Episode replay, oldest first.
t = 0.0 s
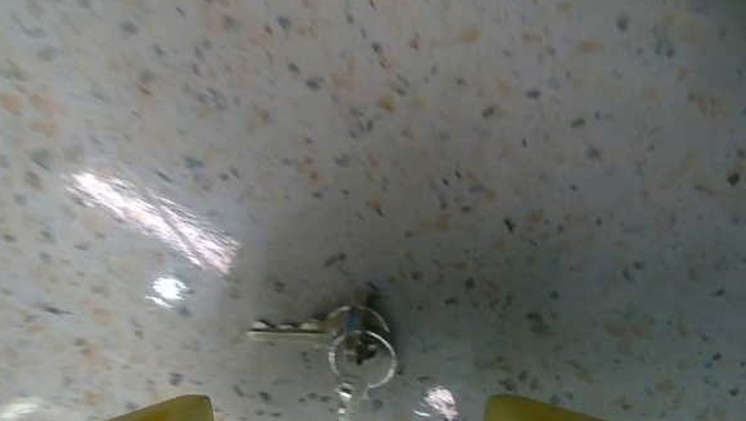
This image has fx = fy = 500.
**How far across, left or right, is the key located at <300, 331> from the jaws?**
10 mm left.

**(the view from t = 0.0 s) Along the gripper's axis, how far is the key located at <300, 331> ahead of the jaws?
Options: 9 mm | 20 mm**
20 mm

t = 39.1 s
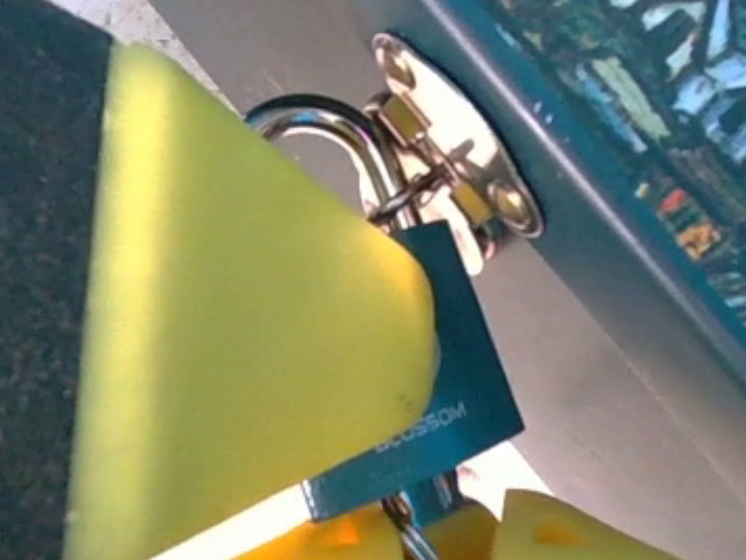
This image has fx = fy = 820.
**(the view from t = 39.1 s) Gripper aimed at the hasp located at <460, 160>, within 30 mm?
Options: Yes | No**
No

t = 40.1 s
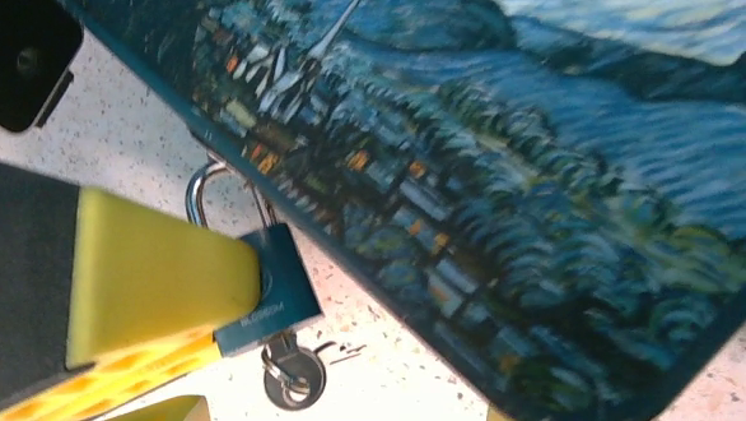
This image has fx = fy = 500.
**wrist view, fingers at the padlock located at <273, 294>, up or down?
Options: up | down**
up

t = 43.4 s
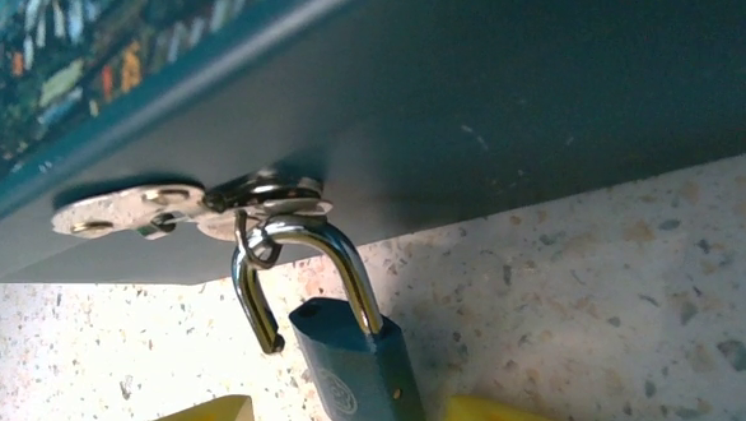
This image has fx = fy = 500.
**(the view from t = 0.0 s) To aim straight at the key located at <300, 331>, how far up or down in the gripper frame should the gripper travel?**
6 mm up.

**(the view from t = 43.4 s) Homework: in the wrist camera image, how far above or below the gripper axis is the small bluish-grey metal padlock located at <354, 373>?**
15 mm up.

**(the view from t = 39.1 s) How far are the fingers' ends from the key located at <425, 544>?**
16 mm.

